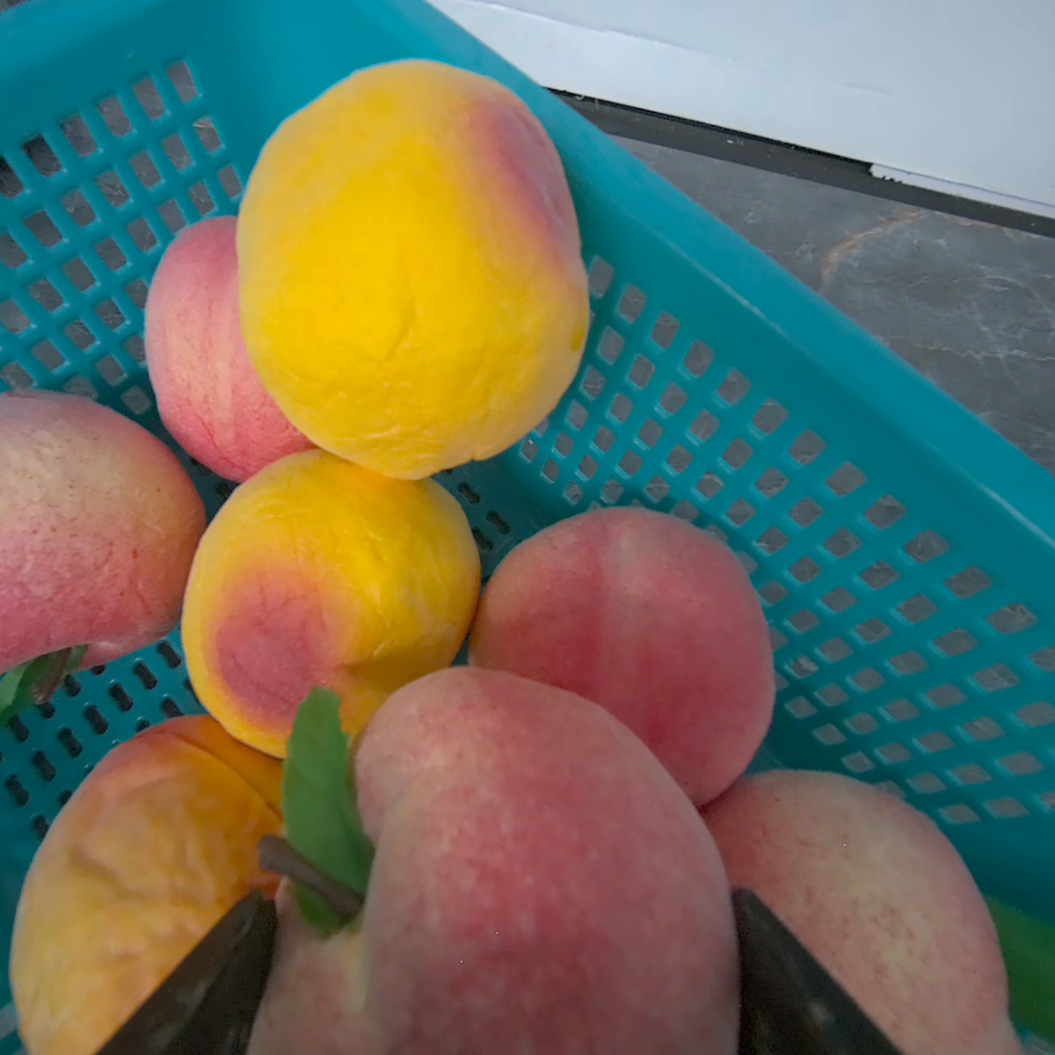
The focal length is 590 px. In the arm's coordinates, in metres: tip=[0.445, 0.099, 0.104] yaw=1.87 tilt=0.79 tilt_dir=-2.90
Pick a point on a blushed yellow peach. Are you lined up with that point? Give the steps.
Blushed yellow peach: at (327, 594)
Going straight down, the gripper lands at: (499, 860)
Offset right in the picture ≈ -0.036 m
Offset up in the picture ≈ 0.046 m
Picture right, in the arm's axes = (cos(yaw), sin(yaw)) = (cos(1.87), sin(1.87)) = (-0.295, 0.956)
Picture up, in the arm's axes = (-sin(yaw), cos(yaw)) = (-0.956, -0.295)
Move = offset right · picture right + offset up · picture up = -0.036 · (-0.295, 0.956) + 0.046 · (-0.956, -0.295) = (-0.033, -0.048) m
Goal = tip + move = (0.445, 0.099) + (-0.033, -0.048) = (0.412, 0.051) m
Length of the move = √((-0.033)² + (-0.048)²) = 0.058 m
Lined up (within 0.02 m)? 0.058 ≥ 0.02, so no
